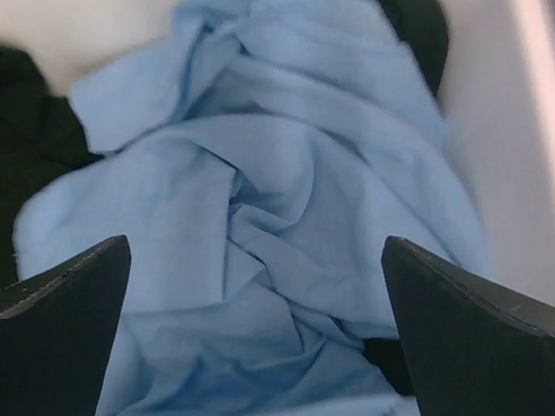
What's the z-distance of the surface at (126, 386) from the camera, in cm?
approx. 22.6 cm
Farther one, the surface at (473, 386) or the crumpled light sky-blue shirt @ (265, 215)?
the crumpled light sky-blue shirt @ (265, 215)
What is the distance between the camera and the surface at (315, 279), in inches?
approx. 9.1 in
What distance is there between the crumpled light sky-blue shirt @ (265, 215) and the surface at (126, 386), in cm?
approx. 11.3 cm
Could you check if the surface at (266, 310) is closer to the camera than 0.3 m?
yes
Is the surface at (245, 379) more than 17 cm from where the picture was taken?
yes
